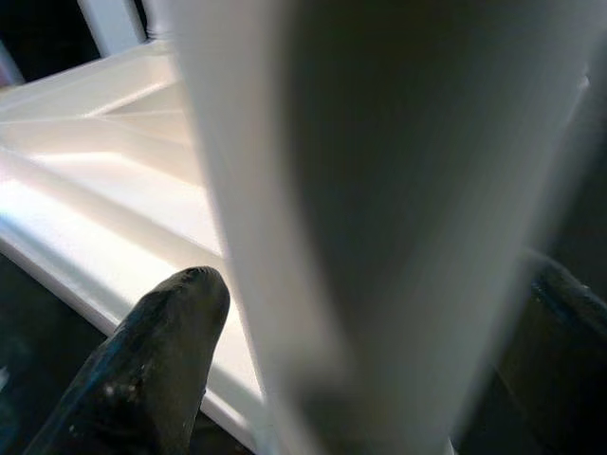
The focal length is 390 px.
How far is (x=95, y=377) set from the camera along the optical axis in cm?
6.2

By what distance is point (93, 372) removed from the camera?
6.4cm

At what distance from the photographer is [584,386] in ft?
0.222

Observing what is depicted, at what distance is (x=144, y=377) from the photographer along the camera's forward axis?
0.063 meters

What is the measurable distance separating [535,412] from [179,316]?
0.235ft

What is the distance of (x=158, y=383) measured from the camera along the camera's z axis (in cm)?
6.5

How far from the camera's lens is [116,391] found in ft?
0.195

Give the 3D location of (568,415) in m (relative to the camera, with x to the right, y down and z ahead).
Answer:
(0.048, 0.035, 0.069)

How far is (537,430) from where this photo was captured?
7.2 centimetres

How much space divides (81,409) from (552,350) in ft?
0.270

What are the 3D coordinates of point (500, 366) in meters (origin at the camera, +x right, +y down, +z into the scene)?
(0.042, 0.031, 0.081)

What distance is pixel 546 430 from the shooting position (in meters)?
0.071

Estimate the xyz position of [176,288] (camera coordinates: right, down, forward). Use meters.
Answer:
(-0.027, 0.014, 0.082)

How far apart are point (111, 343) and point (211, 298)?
0.027 m

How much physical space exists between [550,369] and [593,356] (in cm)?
1.6

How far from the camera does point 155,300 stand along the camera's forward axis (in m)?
0.077
